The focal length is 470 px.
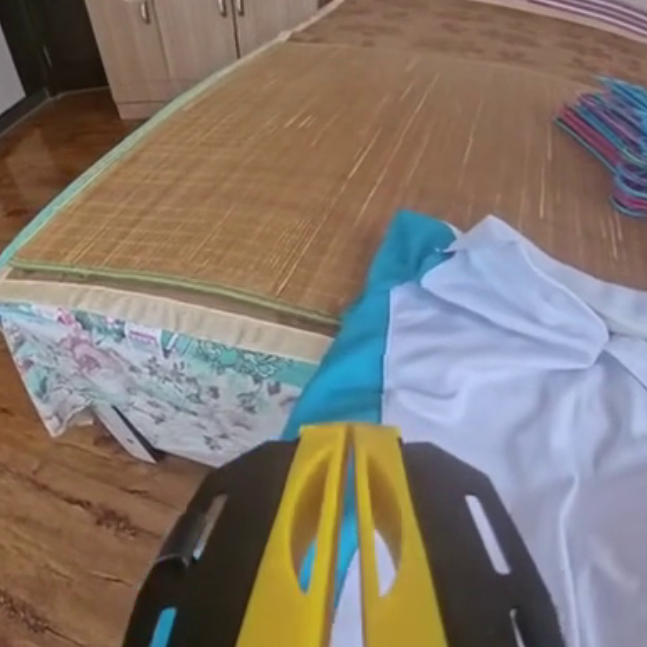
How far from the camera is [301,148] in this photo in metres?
0.751

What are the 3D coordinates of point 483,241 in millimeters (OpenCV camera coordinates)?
(154, -84, 448)

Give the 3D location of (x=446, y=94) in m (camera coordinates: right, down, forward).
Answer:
(0.242, -0.479, 0.918)

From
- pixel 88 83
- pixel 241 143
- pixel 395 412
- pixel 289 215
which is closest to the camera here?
pixel 395 412

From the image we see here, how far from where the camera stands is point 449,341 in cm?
42.7

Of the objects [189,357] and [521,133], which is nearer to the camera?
[189,357]

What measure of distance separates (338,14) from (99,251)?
1.327m

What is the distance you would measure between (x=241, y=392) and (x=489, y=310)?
10.99 inches

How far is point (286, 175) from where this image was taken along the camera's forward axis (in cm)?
69.0

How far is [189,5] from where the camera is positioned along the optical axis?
1.723 meters

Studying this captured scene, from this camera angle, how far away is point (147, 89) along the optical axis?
81.63 inches

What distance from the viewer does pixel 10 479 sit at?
952mm

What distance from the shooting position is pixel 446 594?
0.222 ft

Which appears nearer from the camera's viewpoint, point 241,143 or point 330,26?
point 241,143

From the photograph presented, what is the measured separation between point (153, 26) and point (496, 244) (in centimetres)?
206.3

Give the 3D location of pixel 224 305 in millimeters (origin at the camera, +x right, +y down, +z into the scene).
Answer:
(-106, -22, 506)

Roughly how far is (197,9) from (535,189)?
1737 millimetres

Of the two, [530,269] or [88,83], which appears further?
[88,83]

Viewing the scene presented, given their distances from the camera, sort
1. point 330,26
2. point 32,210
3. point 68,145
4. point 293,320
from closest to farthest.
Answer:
point 293,320, point 330,26, point 32,210, point 68,145

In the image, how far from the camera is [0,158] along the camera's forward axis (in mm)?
2194

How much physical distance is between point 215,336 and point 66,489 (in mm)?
730

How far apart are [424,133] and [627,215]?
1.173 ft

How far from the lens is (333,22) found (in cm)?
137.7
